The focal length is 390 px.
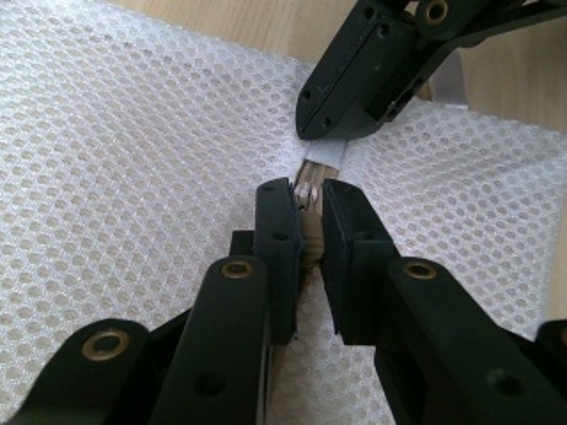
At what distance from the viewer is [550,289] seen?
123mm

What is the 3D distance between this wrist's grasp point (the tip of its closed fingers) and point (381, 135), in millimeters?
41

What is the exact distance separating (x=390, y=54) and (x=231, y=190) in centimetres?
5.8

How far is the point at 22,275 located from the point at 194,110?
0.07 meters

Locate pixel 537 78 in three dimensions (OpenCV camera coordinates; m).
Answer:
(0.100, -0.053, 0.151)

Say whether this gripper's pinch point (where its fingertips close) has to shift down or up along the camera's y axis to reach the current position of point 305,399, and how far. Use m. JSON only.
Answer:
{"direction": "down", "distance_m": 0.047}

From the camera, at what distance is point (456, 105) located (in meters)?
0.14

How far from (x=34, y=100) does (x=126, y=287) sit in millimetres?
64

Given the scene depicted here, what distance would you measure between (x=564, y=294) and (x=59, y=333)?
0.15 m

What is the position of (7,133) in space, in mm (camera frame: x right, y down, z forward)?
(-80, -23, 110)

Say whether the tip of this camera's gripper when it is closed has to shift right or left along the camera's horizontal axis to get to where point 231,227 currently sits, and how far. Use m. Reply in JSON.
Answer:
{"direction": "left", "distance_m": 0.024}

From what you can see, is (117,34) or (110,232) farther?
(117,34)

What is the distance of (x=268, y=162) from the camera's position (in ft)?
0.40

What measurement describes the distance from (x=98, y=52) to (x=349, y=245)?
0.11 metres

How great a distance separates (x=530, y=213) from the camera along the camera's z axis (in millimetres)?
126

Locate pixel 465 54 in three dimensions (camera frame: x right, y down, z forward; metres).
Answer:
(0.071, -0.062, 0.149)

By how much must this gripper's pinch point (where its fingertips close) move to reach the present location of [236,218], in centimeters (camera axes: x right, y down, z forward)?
(-2.3, 0.0, 0.2)

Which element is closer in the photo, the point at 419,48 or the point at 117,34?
the point at 419,48

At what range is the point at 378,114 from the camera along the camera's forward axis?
4.08 inches

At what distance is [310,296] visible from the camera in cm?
10.7

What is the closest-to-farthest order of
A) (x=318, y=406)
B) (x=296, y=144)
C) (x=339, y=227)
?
(x=339, y=227) < (x=318, y=406) < (x=296, y=144)

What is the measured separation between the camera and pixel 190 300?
0.342 ft

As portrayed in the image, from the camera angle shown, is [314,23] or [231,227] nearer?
[231,227]

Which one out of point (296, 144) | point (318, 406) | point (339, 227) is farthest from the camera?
point (296, 144)

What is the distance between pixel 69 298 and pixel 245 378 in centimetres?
7.4

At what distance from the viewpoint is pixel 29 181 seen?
0.11m

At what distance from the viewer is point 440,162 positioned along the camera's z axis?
12.8 centimetres
